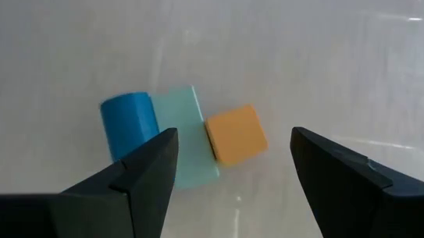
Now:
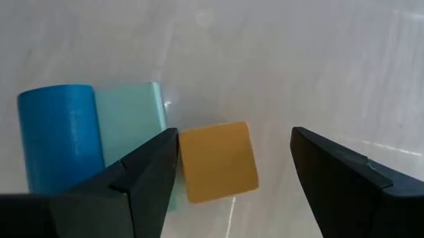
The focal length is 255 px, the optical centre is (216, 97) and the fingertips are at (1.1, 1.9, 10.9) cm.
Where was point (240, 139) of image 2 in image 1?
[250, 117]
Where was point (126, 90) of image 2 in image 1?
[172, 94]
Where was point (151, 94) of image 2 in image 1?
[190, 95]
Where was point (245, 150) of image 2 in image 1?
[254, 123]
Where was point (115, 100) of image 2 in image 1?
[165, 102]
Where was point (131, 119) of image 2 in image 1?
[178, 114]
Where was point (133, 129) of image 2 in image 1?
[179, 122]
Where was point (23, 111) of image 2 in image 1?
[105, 116]
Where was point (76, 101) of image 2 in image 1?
[139, 105]
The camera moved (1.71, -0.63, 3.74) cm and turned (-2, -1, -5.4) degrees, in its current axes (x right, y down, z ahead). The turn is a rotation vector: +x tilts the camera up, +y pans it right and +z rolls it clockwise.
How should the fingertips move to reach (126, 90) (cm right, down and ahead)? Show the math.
In image 1: (172, 94)
Lens distortion: small
Corrected for the turn = (172, 94) rotated by (2, 1, 5.4) degrees = (177, 81)
Disparity in x = 177 - 126 = 51 px
Pixels from centre = 177 - 216 = -39 px
Depth = (focal length · move right - pixels from centre · move ahead) / disparity = (255 · 1.71 - (-39) · 3.74) / 51 = (436.05 - (-145.86)) / 51 = 581.91 / 51 = 11.4 cm
Right of the camera = (x - centre x) · depth / focal length = (126 - 216) · 11.4 / 255 = -4.0 cm
Down from the camera = (y - centre y) · depth / focal length = (90 - 97) · 11.4 / 255 = -0.3 cm
From the fingertips = (right, down, depth) - fingertips = (-4.0, -0.3, 11.4) - (1.1, 1.9, 10.9) = (-5.1, -2.2, 0.5) cm
Would closing now pinch that exact spot? no
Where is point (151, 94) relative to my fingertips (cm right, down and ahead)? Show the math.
In image 1: (190, 95)
Lens distortion: small
Corrected for the turn = (190, 95) rotated by (2, 1, 5.4) degrees = (195, 84)
Disparity in x = 195 - 151 = 44 px
Pixels from centre = 195 - 216 = -21 px
Depth = (focal length · move right - pixels from centre · move ahead) / disparity = (255 · 1.71 - (-21) · 3.74) / 44 = (436.05 - (-78.54)) / 44 = 514.59 / 44 = 11.7 cm
Right of the camera = (x - centre x) · depth / focal length = (151 - 216) · 11.7 / 255 = -3.0 cm
Down from the camera = (y - centre y) · depth / focal length = (94 - 97) · 11.7 / 255 = -0.1 cm
From the fingertips = (right, down, depth) - fingertips = (-3.0, -0.1, 11.7) - (1.1, 1.9, 10.9) = (-4.1, -2.0, 0.8) cm
Would closing now pinch that exact spot? maybe
